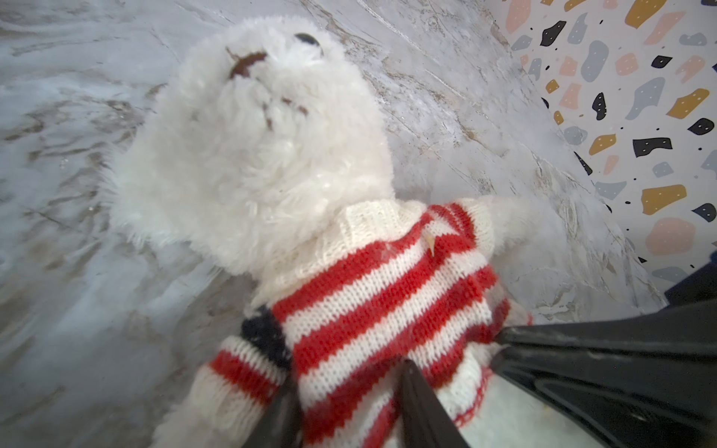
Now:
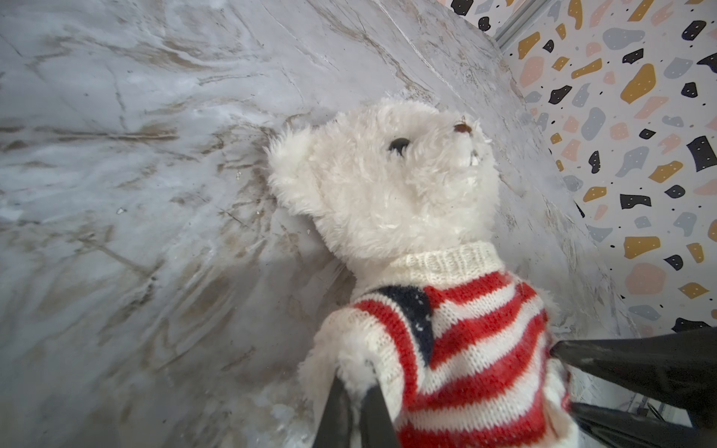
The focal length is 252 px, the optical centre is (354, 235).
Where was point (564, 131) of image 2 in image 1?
[561, 75]
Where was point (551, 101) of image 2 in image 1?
[544, 43]
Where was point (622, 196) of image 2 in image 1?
[635, 142]
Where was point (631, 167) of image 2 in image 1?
[644, 106]
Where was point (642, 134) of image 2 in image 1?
[655, 63]
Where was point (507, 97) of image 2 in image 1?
[486, 45]
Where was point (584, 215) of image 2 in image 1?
[591, 171]
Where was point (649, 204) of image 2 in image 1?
[669, 146]
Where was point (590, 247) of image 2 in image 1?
[597, 207]
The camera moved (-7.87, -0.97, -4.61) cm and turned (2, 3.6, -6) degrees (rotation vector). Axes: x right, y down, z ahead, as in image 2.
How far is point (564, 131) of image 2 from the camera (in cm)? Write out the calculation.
Same point in image 1: (561, 75)
Lens distortion: small, but non-square pixels can throw off triangulation
Depth by eye ~ 58.2 cm
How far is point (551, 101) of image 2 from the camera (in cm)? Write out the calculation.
Same point in image 1: (544, 43)
Lens distortion: small, but non-square pixels can throw off triangulation
Depth by eye ~ 59.6 cm
